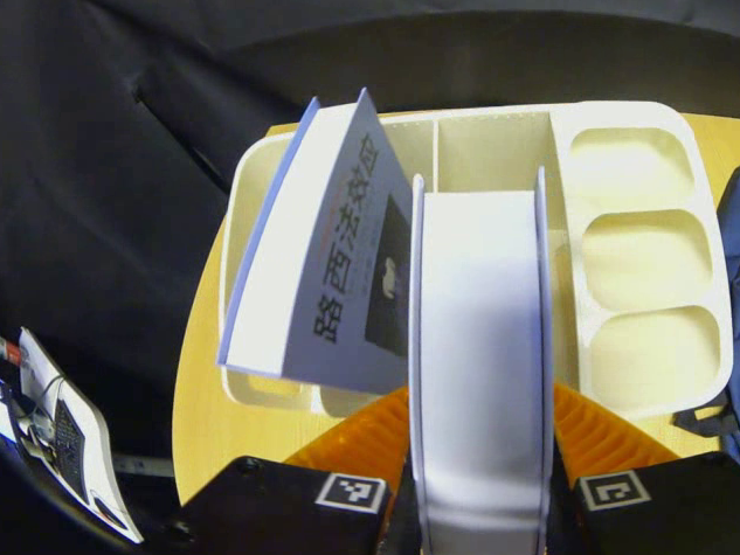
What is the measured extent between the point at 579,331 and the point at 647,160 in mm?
135

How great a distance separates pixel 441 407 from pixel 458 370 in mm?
14

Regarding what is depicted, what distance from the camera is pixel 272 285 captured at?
0.142 metres

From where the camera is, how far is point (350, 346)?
170 mm

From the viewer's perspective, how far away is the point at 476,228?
0.117 m

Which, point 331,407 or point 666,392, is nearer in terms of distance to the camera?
point 666,392

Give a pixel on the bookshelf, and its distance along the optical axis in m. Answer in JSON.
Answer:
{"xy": [641, 271], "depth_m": 0.171}

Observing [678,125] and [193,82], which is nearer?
[678,125]

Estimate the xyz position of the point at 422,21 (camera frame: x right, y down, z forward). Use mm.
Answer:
(35, -322, 321)

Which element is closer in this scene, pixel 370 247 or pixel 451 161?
pixel 370 247

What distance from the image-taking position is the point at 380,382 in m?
0.198

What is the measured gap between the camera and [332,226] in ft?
0.521

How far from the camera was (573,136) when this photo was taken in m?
0.189

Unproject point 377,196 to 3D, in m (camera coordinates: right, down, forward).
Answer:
(0.003, -0.050, 0.200)

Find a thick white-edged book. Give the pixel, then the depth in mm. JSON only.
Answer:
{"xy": [479, 363], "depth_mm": 106}

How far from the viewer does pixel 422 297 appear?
117mm

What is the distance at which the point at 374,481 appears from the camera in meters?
0.079

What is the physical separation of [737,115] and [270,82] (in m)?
0.706

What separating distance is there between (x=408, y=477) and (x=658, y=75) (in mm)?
514
